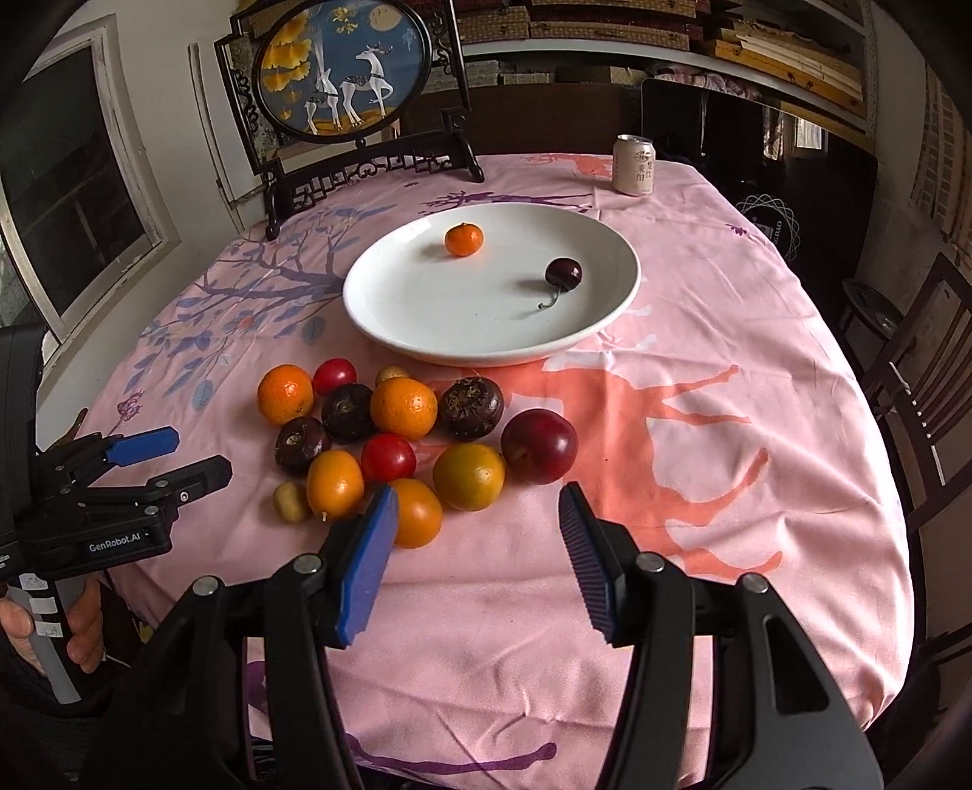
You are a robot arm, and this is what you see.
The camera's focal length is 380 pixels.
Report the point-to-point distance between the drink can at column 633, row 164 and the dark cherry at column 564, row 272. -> 0.308 m
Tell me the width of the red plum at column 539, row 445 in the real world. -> 0.041 m
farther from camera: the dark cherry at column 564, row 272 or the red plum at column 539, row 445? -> the dark cherry
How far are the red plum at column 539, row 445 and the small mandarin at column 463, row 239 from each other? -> 0.243 m
